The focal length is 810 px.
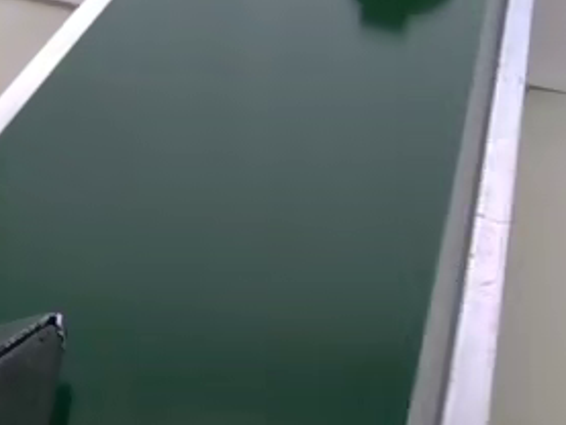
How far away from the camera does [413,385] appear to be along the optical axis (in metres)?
0.11

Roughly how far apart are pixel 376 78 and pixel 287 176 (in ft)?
0.12

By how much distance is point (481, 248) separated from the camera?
0.417 ft

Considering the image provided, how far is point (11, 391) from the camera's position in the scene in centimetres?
8.4

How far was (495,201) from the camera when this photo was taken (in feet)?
0.45

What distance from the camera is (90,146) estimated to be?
0.467ft

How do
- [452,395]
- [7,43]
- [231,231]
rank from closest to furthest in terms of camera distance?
1. [452,395]
2. [231,231]
3. [7,43]

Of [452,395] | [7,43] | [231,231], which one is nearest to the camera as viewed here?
[452,395]

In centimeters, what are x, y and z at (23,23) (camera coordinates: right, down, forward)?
(-9.5, -6.9, 30.2)

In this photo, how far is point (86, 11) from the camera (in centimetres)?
17.9

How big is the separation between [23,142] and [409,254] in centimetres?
7.0

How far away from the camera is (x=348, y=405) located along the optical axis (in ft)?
0.34

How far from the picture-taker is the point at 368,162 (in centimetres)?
14.0

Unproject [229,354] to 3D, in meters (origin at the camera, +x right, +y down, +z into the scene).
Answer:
(-0.007, 0.019, 0.108)

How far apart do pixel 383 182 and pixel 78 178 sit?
0.05 meters

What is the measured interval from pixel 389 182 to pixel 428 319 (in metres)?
0.03

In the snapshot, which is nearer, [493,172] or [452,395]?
[452,395]

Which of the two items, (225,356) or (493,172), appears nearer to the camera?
(225,356)

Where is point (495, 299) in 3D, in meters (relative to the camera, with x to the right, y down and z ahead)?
(0.032, 0.013, 0.120)

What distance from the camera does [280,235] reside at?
0.412 feet

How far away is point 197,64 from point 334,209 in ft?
0.16

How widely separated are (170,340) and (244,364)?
0.43 inches
